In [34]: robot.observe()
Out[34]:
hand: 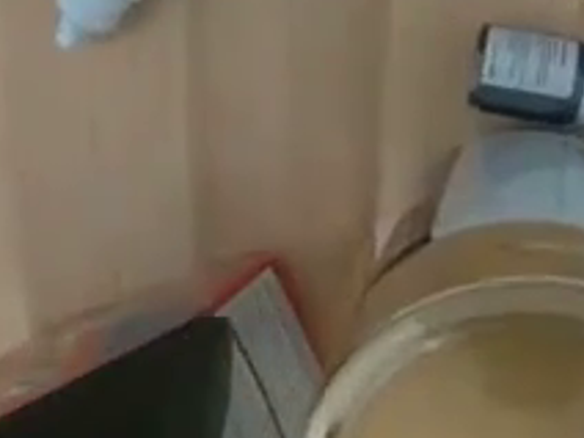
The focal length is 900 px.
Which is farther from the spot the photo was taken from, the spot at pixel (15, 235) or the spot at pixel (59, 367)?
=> spot at pixel (15, 235)
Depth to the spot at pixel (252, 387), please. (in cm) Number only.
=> 19.6
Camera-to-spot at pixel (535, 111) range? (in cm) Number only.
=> 18.8
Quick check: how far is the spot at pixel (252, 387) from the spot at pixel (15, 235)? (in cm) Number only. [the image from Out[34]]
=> 8.5
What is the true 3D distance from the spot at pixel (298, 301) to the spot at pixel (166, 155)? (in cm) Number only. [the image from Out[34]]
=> 4.9
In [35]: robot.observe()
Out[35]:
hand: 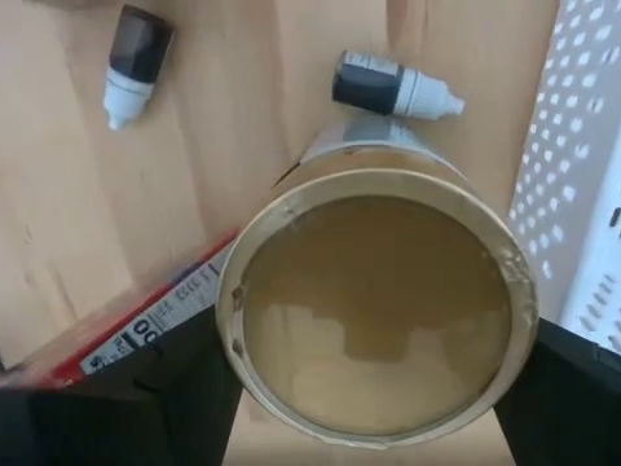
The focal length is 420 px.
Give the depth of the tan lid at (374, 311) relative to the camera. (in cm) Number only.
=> 7.6
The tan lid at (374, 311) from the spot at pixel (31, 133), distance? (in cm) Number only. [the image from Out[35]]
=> 20.0
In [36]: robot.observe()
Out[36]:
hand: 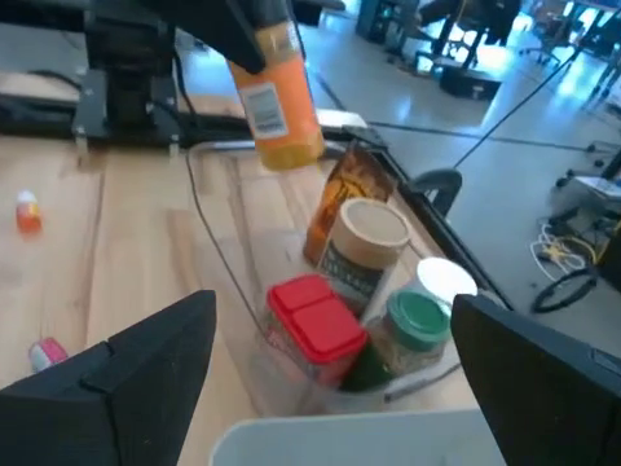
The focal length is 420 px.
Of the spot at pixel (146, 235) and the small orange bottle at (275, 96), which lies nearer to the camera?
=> small orange bottle at (275, 96)
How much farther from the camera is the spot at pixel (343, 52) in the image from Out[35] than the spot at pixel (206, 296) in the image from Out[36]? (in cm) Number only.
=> 5.9
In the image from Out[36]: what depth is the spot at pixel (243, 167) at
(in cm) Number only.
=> 55.8
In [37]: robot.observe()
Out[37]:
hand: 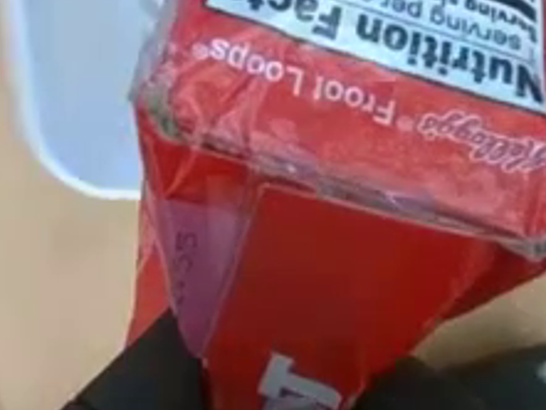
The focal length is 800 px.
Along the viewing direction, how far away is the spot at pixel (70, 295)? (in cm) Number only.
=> 32.3
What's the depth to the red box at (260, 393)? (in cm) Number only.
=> 8.7
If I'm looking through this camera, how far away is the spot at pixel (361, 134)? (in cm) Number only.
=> 7.3
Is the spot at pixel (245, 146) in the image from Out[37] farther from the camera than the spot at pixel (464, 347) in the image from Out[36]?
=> no
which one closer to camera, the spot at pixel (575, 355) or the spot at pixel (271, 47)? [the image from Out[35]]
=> spot at pixel (575, 355)
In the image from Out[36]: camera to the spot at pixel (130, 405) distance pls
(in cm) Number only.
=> 6.5
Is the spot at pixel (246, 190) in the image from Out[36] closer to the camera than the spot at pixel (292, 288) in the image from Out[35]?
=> no
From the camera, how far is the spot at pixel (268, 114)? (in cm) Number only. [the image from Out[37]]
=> 7.3
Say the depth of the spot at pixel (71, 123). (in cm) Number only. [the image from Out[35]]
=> 19.6
